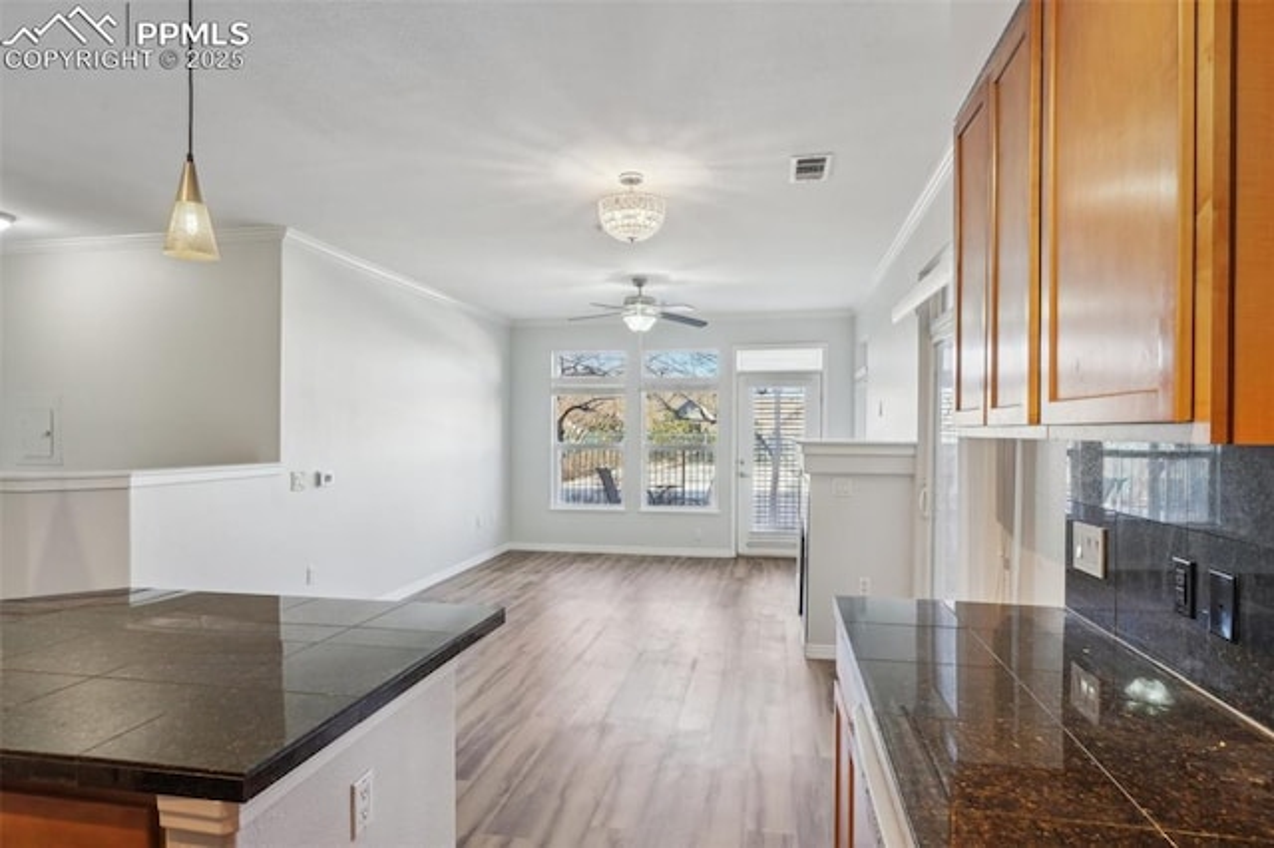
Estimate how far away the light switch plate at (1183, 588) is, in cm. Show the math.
Edge pixels: (1184, 558), (1184, 617)
Physical span ≈ 11.0 cm
Apparent span = 617 − 558 = 59 px
Focal length ≈ 670 px
Depth = focal length × physical span / apparent span = 670 × 11.0 / 59 = 124.9 cm
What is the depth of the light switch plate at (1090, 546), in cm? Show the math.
Edge pixels: (1088, 523), (1088, 575)
Physical span ≈ 12.5 cm
Apparent span = 575 − 523 = 52 px
Depth = focal length × physical span / apparent span = 670 × 12.5 / 52 = 161.1 cm
